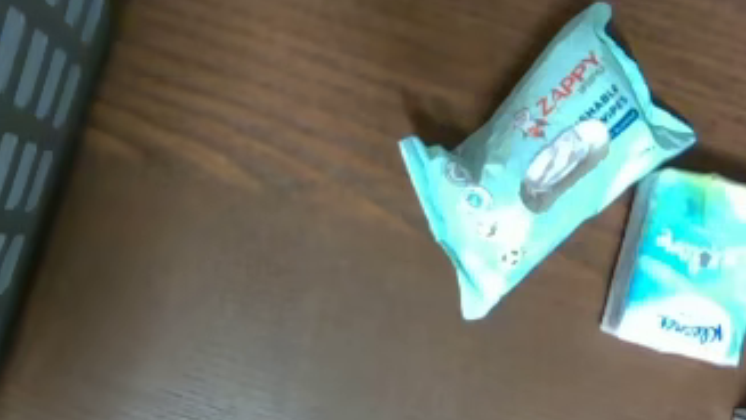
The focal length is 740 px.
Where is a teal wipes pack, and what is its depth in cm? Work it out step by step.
Position in the image: (578, 135)
Edges: (434, 234), (644, 85)
Size in pixels = sqrt((644 - 434)^2 + (234 - 85)^2) = 257 px
True size ≈ 10.3 cm
Distance = focal length * true size / size in pixels = 740 * 10.3 / 257 = 29.7 cm
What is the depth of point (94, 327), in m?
0.353
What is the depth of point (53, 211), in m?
0.352
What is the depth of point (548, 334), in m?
0.337
